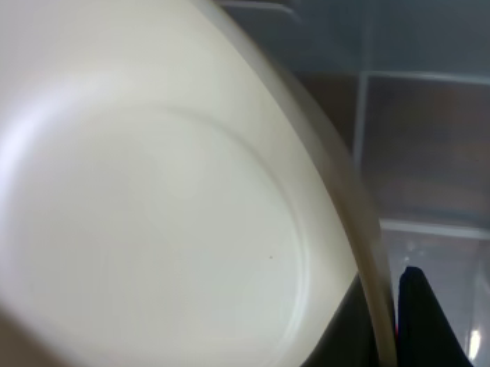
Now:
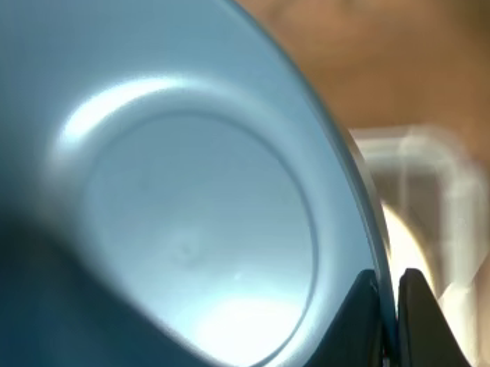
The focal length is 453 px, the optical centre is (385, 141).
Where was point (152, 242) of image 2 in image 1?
out of view
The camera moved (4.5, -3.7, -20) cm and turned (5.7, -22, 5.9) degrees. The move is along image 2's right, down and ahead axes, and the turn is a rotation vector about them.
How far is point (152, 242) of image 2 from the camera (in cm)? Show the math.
Same point in image 1: out of view, so can't triangulate
Depth by eye: about 14.4 cm
